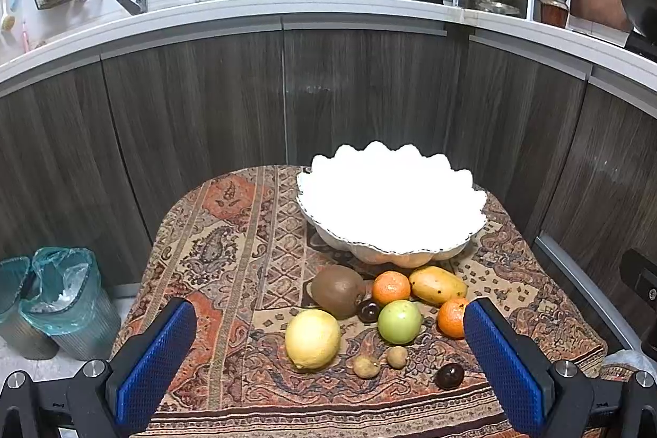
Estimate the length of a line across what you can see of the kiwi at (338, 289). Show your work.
Actual span ≈ 5.6 cm
Edge pixels: (317, 275), (358, 303)
Apparent span = √((358 - 317)² + (303 - 275)²) = 50 px
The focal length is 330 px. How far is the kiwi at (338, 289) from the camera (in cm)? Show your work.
Depth = focal length × actual span / apparent span = 330 × 5.6 / 50 = 37.0 cm
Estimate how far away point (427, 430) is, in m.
0.245
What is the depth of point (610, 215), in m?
0.392
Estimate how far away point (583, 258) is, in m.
0.460
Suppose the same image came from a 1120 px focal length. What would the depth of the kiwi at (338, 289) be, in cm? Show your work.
Depth = focal length × actual span / apparent span = 1120 × 5.6 / 50 = 125.4 cm
